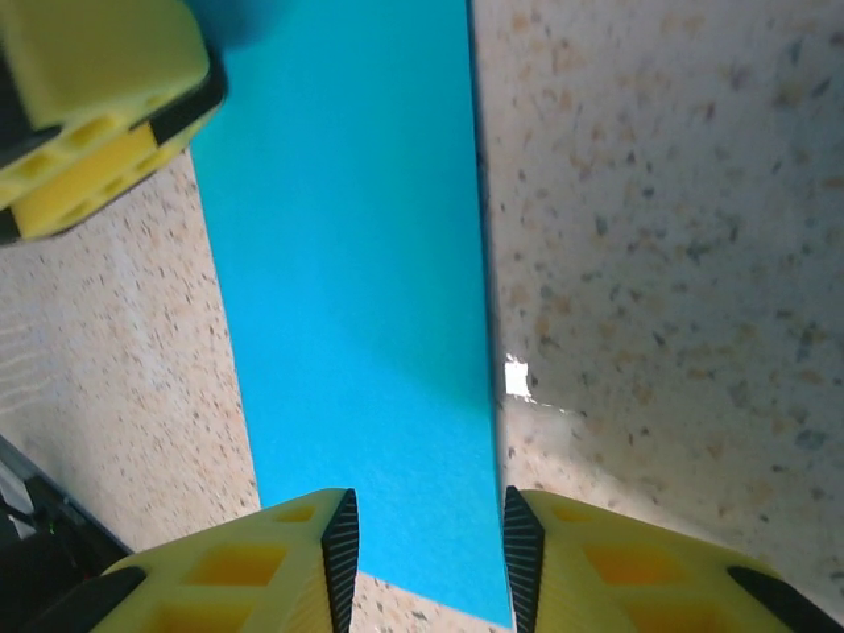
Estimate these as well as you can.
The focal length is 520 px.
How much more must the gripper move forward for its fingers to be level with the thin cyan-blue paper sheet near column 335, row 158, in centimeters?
5.3 cm
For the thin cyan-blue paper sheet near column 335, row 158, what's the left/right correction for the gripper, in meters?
left: 0.022 m
